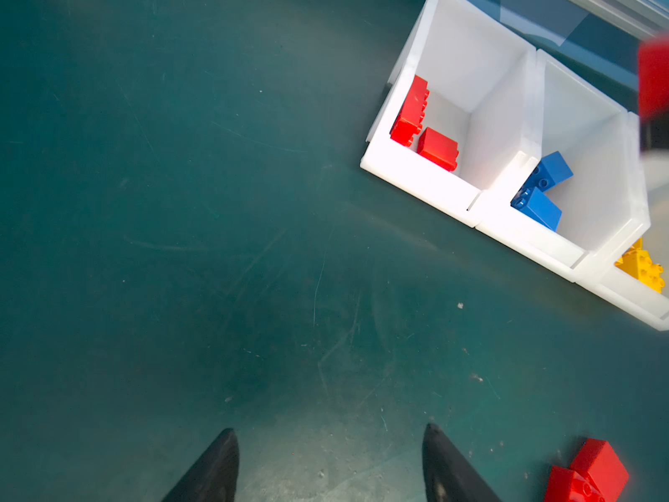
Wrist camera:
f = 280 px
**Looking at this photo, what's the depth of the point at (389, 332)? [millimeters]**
roughly 227mm

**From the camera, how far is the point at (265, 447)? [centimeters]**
roughly 17.8cm

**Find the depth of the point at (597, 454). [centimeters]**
roughly 23.5cm

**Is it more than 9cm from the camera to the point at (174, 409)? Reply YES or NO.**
YES

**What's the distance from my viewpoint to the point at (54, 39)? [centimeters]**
roughly 22.6cm

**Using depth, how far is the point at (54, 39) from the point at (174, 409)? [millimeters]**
roughly 285mm

